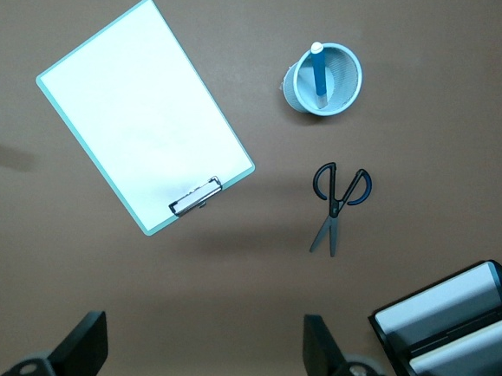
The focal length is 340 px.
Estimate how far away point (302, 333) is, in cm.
62.1
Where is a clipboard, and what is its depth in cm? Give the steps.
Pixel: (142, 113)
Edges: (91, 37), (202, 203)
Size in pixels = sqrt((202 - 91)^2 + (203 - 37)^2) = 200 px
Physical size ≈ 30.9 cm
Distance = focal length * physical size / size in pixels = 340 * 30.9 / 200 = 52.5 cm
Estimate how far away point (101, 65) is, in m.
0.520
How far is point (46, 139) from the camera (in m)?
0.546
